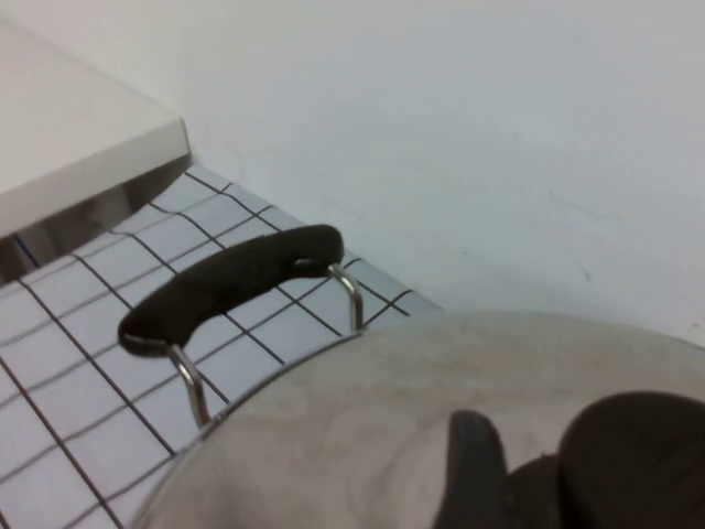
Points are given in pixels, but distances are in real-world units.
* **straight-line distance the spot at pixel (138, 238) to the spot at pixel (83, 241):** 9.5 centimetres
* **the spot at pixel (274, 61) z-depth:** 44.9 centimetres
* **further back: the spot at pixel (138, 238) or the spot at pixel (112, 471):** the spot at pixel (138, 238)
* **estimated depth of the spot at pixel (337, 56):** 40.4 centimetres
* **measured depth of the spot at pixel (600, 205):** 32.3 centimetres
